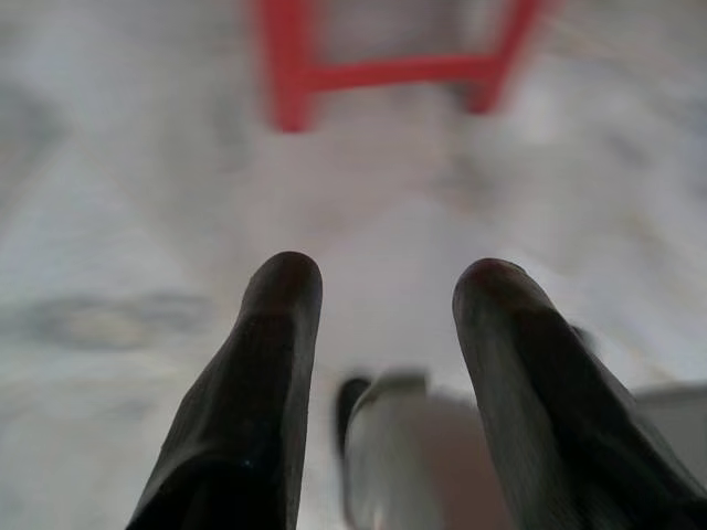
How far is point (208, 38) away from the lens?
68.9cm

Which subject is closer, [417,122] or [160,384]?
[160,384]

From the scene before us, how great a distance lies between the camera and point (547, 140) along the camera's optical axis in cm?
67.6

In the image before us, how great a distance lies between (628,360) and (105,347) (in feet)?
2.283

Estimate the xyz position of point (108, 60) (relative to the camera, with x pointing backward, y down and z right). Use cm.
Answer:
(-68.3, -31.0, -37.5)

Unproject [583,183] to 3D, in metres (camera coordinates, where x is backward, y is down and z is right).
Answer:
(-0.674, -0.120, 0.345)

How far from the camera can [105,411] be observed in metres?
0.552

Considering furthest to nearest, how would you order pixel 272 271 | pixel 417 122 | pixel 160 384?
pixel 417 122, pixel 160 384, pixel 272 271

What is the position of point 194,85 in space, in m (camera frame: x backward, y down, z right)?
(-0.676, -0.269, -0.241)

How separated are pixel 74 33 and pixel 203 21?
0.197 metres

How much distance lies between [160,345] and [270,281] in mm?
541

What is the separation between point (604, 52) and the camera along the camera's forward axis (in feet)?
2.297

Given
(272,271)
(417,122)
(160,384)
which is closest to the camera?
(272,271)

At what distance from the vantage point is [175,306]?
57.6 centimetres

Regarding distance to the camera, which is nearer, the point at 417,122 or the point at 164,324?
the point at 164,324

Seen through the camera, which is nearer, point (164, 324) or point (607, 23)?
point (164, 324)

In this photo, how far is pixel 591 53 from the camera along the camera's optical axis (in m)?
0.698

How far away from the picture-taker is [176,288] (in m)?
0.579

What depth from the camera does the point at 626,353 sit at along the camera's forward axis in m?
0.624

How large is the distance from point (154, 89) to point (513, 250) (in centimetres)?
58.4

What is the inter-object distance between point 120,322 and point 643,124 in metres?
0.810

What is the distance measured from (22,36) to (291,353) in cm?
86.6

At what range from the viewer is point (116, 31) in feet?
2.263
